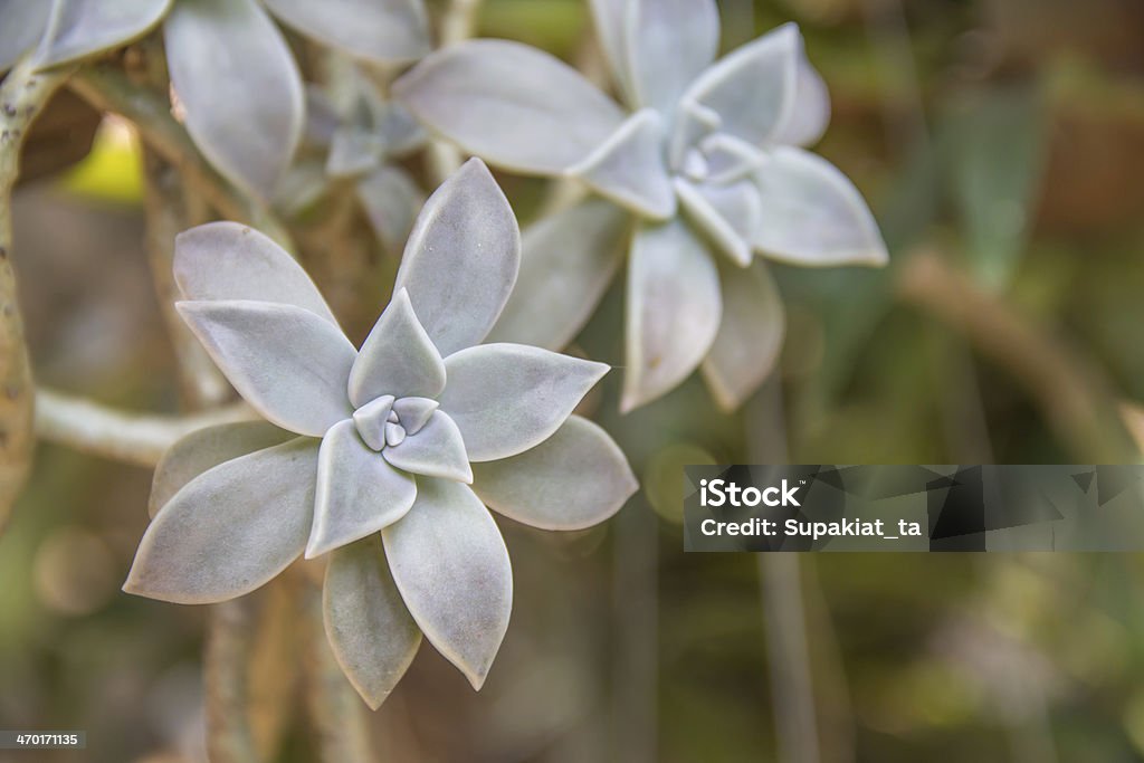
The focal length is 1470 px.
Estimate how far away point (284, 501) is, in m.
0.248
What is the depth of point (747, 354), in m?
0.318
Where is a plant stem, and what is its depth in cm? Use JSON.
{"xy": [175, 146], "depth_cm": 29.5}
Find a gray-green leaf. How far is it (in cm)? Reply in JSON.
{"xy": [455, 573], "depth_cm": 24.7}
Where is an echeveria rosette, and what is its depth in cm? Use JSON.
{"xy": [377, 444], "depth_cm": 25.1}
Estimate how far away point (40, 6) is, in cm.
26.9
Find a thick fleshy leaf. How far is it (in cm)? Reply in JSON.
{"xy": [509, 104], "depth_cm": 29.7}
